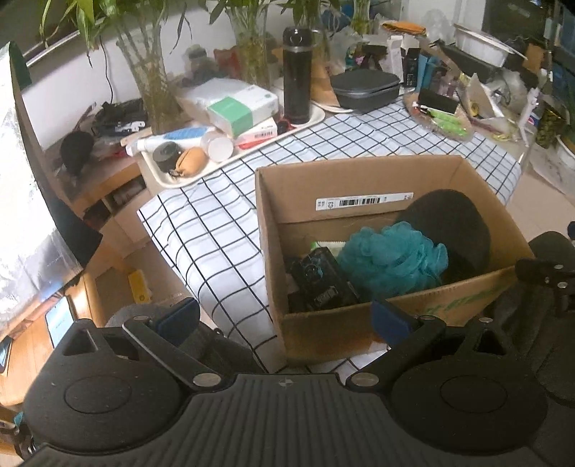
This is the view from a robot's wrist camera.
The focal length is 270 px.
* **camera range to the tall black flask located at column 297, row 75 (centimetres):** 51.2
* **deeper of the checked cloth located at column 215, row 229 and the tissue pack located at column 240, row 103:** tissue pack
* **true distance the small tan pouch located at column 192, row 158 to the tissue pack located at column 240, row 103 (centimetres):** 16.0
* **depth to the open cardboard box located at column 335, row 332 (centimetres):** 19.8
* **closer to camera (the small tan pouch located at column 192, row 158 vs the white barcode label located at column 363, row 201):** white barcode label
